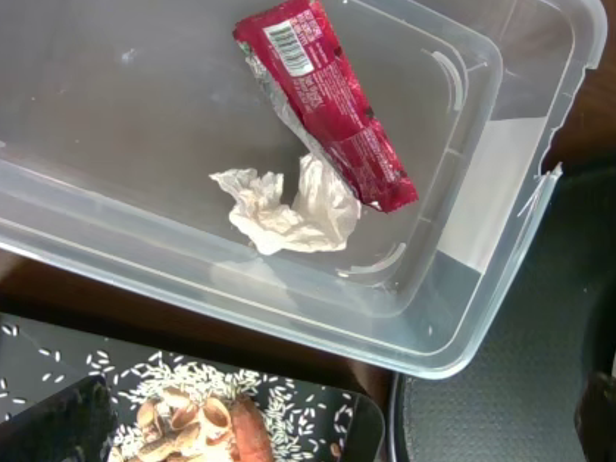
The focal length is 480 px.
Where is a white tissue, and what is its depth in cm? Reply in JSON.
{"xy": [308, 228], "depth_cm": 27.2}
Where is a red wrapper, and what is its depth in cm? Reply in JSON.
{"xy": [287, 38], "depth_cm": 27.0}
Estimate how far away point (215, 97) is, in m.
0.29
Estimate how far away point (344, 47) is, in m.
0.29
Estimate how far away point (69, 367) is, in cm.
29.8
